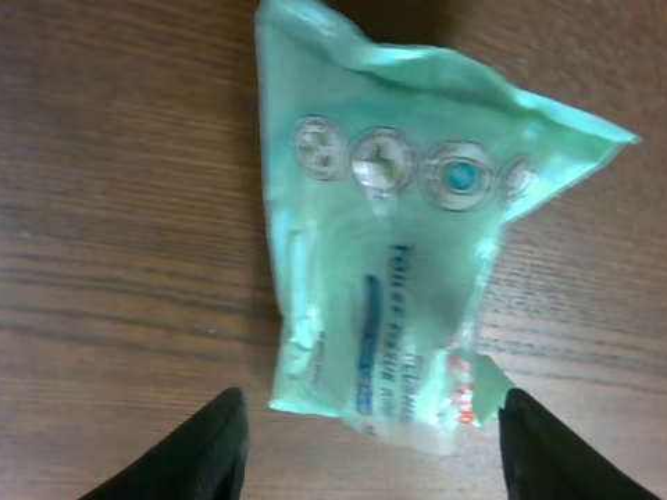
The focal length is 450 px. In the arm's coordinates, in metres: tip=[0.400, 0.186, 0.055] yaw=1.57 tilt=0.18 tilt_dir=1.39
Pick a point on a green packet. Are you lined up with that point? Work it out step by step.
Green packet: pixel (400, 250)
Where the gripper would land: (357, 368)
Gap right in the picture ≈ 0.010 m
Gap up in the picture ≈ 0.030 m
Picture right, in the arm's axes = (cos(yaw), sin(yaw)) = (cos(1.57), sin(1.57)) = (0.001, 1.000)
Picture up, in the arm's axes = (-sin(yaw), cos(yaw)) = (-1.000, 0.001)
Move = gap right × picture right + gap up × picture up = 0.010 × (0.001, 1.000) + 0.030 × (-1.000, 0.001) = (-0.030, 0.010) m
Goal = tip + move = (0.400, 0.186) + (-0.030, 0.010) = (0.370, 0.196) m
Length of the move = √((-0.030)² + 0.010²) = 0.032 m
Lined up (within 0.02 m)? 0.032 ≥ 0.02, so no
